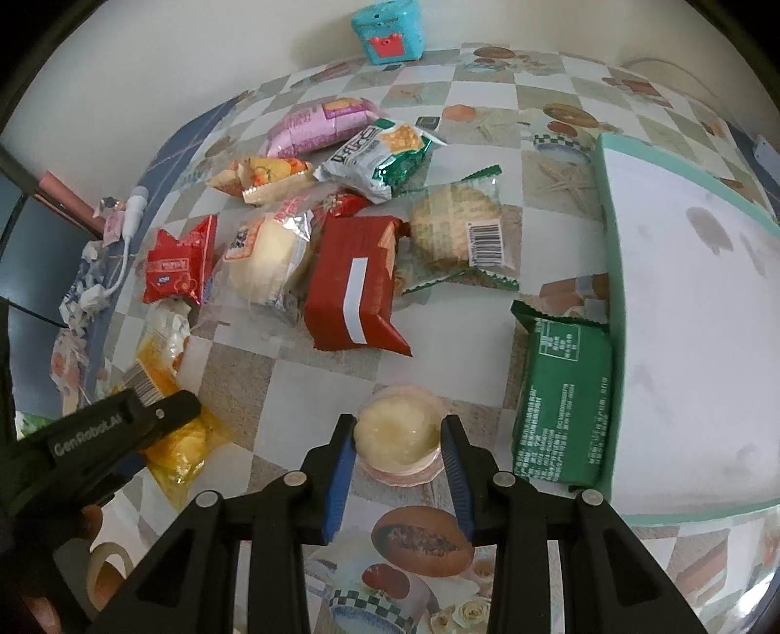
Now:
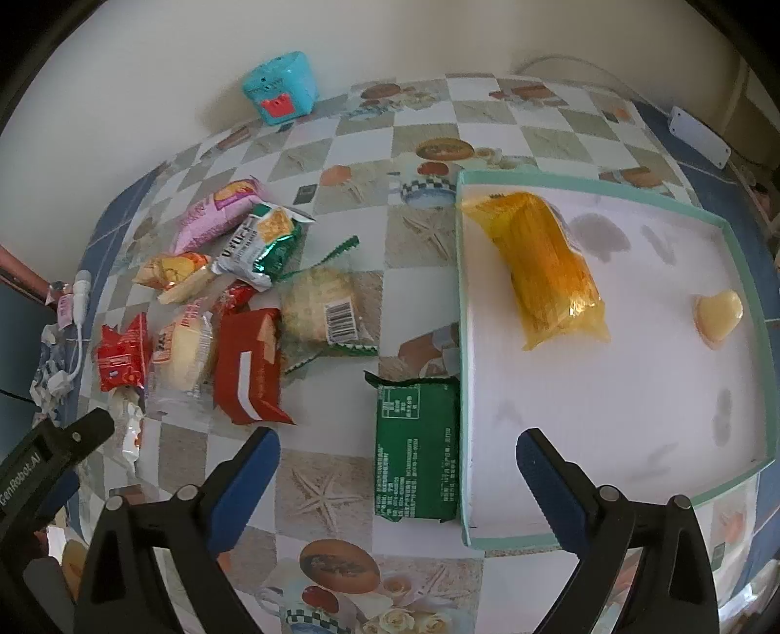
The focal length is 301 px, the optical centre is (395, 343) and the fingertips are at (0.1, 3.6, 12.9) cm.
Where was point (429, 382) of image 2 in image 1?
[587, 324]
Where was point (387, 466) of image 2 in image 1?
[537, 414]
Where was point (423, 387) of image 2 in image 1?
[582, 328]
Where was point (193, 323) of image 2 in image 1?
[290, 219]
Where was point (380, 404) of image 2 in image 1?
[534, 340]
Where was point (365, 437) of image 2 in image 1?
[494, 383]
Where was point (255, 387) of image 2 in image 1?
[369, 299]
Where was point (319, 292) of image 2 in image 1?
[460, 209]
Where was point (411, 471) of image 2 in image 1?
[563, 423]
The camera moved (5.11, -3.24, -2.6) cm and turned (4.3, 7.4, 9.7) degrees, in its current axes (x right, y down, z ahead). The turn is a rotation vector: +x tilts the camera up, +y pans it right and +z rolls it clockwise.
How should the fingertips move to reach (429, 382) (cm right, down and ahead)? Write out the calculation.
In image 1: (587, 324)
Lens distortion: too large to triangulate
Depth ≈ 15.1 cm
Right of the camera = (x - centre x) × depth / focal length = (429 - 395) × 15.1 / 301 = 1.7 cm
Down from the camera = (y - centre y) × depth / focal length = (382 - 343) × 15.1 / 301 = 2.0 cm
Offset = (right, down, depth) - fingertips = (1.7, 2.0, 15.1) - (0.1, 3.6, 12.9) = (1.6, -1.6, 2.2) cm
Between the fingers? no
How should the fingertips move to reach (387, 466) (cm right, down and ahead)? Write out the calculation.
In image 1: (537, 414)
Lens distortion: too large to triangulate
Depth ≈ 13.8 cm
Right of the camera ≈ -0.4 cm
Down from the camera ≈ 6.0 cm
Offset = (right, down, depth) - fingertips = (-0.4, 6.0, 13.8) - (0.1, 3.6, 12.9) = (-0.5, 2.4, 0.9) cm
Between the fingers? no
